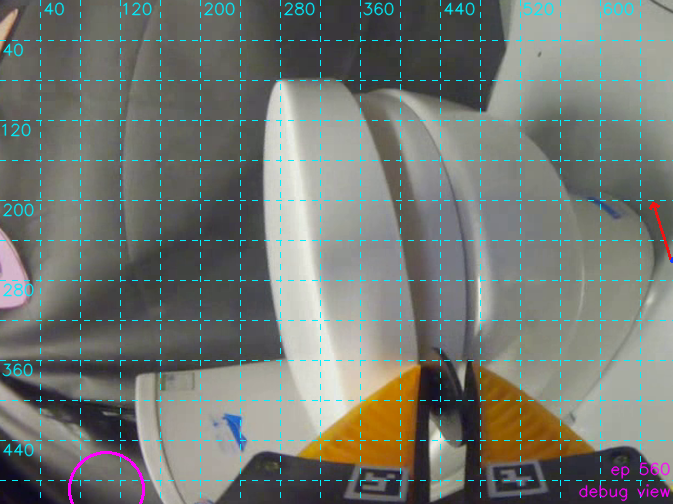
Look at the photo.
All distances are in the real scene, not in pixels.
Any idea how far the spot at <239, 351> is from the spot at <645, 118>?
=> Close to 1.009 m.
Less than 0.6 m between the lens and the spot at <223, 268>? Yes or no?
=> no
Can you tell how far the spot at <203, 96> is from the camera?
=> Close to 0.513 m.
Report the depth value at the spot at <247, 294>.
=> About 0.791 m.
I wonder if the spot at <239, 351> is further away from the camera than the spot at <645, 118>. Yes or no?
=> yes
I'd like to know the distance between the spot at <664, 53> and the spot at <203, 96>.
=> approx 0.706 m
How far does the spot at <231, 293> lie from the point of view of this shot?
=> Roughly 0.775 m from the viewpoint.
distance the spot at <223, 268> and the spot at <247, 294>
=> I get 0.097 m.
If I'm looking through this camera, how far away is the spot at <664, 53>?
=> It's 0.250 m away.
